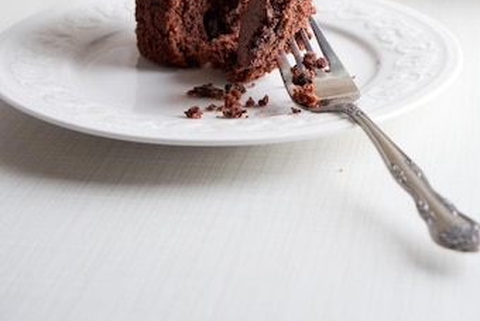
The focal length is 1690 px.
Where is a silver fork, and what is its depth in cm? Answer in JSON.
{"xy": [340, 99], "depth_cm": 86.1}
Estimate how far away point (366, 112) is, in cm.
84.6
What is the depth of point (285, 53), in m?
0.912
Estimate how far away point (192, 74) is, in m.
0.920
